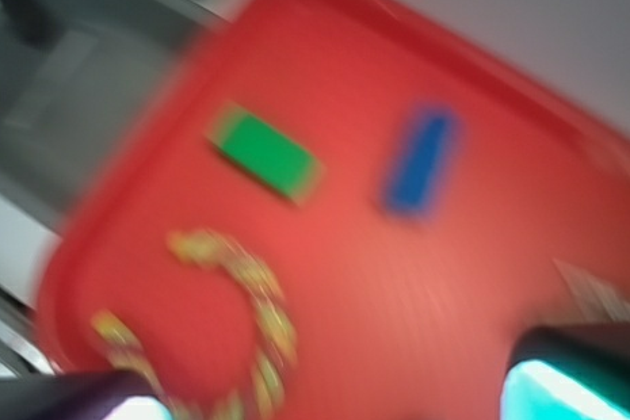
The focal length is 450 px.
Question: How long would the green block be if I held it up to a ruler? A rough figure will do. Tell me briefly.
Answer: Looks like 63 millimeters.

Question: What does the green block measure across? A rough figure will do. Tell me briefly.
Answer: 31 millimeters

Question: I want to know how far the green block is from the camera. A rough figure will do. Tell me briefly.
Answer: It's roughly 264 millimeters from the lens.

